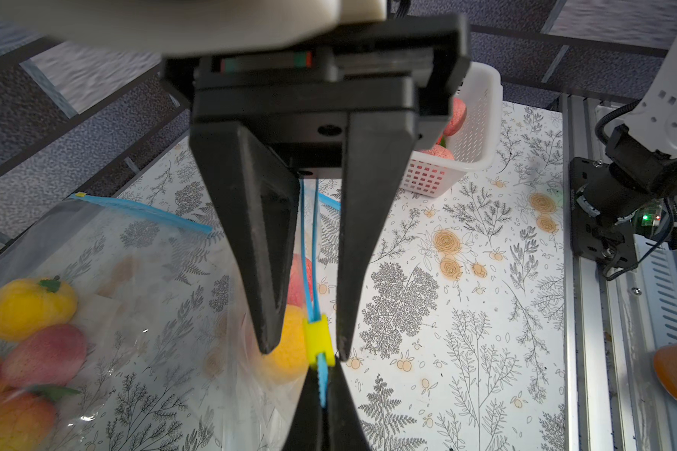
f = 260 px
[request] Suppose two copies of the peach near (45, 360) slid sideways at the same speed in opposite directions. Which way, right or left, is the one that exits the photo last going?
(a) left (b) right
[reply] b
[request] Which vertical edge of the frame is the closest one to the peach, right or left?
(a) right (b) left
[reply] b
